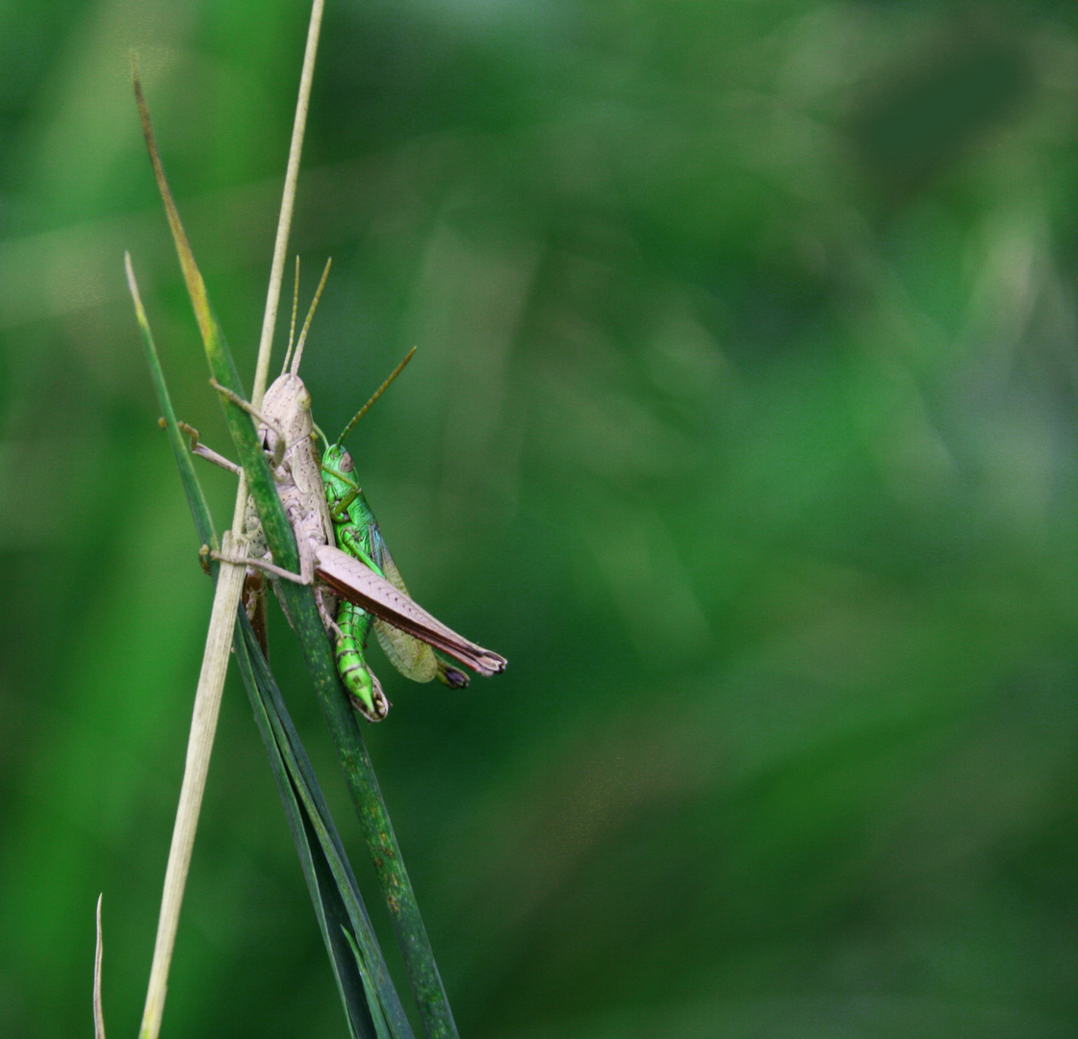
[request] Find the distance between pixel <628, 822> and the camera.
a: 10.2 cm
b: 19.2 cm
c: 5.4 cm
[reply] a
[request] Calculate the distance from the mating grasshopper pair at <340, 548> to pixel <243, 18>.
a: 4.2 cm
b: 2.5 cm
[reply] a
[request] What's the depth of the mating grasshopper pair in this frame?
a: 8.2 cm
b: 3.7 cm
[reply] a
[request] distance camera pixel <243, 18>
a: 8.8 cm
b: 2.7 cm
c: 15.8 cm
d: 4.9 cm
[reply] a
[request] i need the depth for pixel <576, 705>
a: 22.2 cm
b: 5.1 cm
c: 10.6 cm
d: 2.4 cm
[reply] c
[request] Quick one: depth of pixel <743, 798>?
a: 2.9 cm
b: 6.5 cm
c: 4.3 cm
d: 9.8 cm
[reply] d
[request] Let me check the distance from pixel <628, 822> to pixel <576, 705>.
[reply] 1.2 cm.
